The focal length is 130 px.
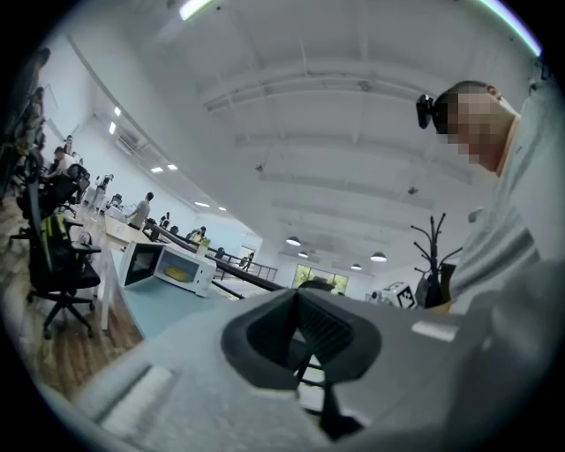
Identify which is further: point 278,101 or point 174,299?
point 278,101

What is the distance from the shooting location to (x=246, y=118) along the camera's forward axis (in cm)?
237.8

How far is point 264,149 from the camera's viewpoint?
10.169 feet

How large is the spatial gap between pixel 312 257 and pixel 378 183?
4955mm

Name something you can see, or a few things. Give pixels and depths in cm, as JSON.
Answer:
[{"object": "microwave", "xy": [173, 267], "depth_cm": 80.8}]

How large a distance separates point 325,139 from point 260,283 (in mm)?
2885

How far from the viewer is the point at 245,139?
3.001 metres

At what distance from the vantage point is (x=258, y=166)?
8.780ft

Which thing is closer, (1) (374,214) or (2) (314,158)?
(2) (314,158)

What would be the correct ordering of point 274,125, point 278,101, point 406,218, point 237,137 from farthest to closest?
point 406,218, point 237,137, point 274,125, point 278,101

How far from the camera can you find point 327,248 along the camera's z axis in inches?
264.91

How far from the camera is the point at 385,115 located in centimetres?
154.5

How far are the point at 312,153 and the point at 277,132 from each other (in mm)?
941

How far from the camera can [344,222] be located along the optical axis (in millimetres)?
5048

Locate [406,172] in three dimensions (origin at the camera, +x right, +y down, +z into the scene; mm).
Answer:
(2738, -1210, 2407)

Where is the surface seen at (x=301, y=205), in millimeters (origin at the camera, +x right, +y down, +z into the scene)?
(469, -736, 5123)

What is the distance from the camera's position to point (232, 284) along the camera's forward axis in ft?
14.197

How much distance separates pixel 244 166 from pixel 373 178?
11.935ft
